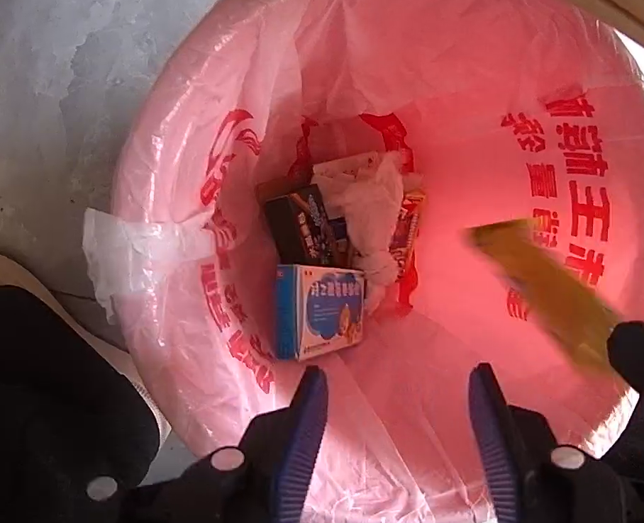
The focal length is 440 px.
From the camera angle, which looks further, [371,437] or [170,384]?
[371,437]

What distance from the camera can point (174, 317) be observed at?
146 millimetres

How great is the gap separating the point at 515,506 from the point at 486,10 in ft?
0.634

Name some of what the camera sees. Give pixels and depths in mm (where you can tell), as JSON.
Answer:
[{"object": "grey floor", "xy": [13, 64]}, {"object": "blue medicine box", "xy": [321, 311], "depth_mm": 299}, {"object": "dark carton", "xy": [300, 227], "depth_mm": 341}, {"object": "pink-lined bin", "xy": [176, 156], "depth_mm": 137}, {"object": "crumpled white tissue", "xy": [371, 213], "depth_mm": 358}]

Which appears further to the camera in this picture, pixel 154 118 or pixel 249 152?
pixel 249 152

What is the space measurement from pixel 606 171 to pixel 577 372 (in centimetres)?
11.5

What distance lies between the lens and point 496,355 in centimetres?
26.1

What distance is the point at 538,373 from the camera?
224 mm

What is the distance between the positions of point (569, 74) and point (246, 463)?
215mm

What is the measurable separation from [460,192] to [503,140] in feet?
0.256

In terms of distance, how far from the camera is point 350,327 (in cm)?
33.4

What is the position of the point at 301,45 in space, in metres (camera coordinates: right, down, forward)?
(-0.012, -0.092, 0.172)

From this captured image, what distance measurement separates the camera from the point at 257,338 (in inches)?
10.18

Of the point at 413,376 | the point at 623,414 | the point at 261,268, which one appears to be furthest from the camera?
the point at 261,268

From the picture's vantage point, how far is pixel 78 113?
354 mm

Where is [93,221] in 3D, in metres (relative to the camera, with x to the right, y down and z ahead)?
(-0.071, -0.012, 0.121)

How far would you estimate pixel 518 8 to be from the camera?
0.518ft

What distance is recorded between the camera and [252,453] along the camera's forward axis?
3.48 inches
